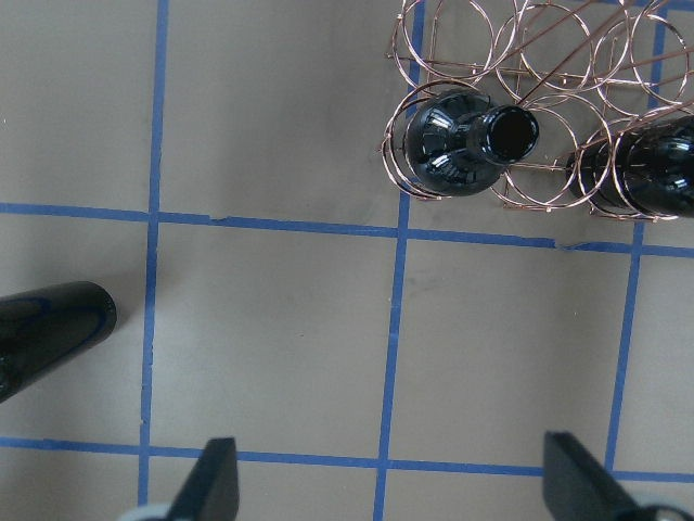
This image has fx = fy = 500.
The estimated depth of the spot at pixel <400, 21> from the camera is eighteen inches.
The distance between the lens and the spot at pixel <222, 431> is twenty inches.
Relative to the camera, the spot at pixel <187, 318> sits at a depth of twenty inches.
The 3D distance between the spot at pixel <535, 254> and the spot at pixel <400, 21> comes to ten inches.
